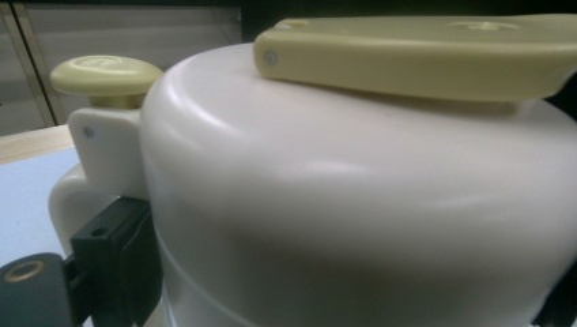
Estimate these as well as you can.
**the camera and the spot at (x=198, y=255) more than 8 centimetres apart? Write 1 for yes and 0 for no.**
0

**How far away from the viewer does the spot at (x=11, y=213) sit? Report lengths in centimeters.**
17.2 centimetres

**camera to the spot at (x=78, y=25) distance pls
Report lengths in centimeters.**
107.0 centimetres

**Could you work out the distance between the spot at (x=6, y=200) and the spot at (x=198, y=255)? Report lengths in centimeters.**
19.6 centimetres

